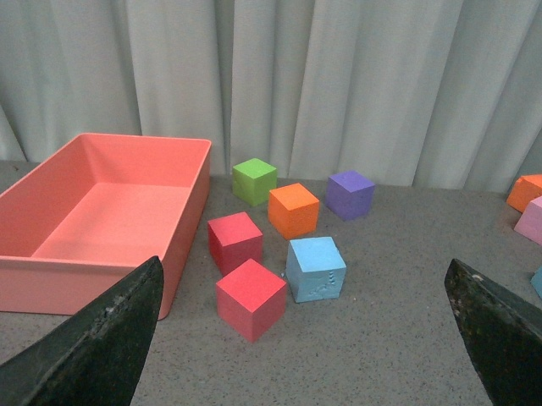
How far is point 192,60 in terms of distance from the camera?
1.954 feet

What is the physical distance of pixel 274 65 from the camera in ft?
2.001

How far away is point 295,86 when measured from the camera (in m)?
0.634

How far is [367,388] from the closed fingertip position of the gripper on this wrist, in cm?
31.7

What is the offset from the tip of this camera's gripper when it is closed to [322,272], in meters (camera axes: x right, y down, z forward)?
(0.055, 0.058, 0.315)

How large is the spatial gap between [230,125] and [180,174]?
0.137 meters

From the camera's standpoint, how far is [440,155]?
693 mm

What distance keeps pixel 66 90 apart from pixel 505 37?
0.799 meters

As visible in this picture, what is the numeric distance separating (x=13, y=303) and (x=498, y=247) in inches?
28.06

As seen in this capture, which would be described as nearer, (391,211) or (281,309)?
(281,309)

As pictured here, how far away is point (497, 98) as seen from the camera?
60.5 cm

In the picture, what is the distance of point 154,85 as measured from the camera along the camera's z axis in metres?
0.630

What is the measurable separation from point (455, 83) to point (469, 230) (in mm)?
272

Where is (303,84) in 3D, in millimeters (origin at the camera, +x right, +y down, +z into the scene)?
(59, -220, 599)

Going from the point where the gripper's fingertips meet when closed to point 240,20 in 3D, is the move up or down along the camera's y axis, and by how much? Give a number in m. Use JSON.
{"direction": "up", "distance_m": 0.323}

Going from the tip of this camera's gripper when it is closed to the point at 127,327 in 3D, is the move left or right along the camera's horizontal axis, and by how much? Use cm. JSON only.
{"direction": "left", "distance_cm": 4.2}

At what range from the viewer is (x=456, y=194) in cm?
71.3

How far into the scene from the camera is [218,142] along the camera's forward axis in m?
0.683

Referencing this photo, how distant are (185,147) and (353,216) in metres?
0.331

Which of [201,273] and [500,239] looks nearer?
[201,273]

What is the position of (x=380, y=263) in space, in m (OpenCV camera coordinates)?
(0.169, 0.085, 0.518)

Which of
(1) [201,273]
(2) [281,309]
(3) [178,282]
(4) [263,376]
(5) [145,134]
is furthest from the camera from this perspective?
(5) [145,134]

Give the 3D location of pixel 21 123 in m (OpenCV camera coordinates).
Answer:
(-0.516, -0.175, 0.695)

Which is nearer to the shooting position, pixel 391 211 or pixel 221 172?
pixel 391 211

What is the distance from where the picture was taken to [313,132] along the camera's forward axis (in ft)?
2.149

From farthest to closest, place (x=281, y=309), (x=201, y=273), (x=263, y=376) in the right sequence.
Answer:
(x=201, y=273), (x=281, y=309), (x=263, y=376)

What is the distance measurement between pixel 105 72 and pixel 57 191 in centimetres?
24.0
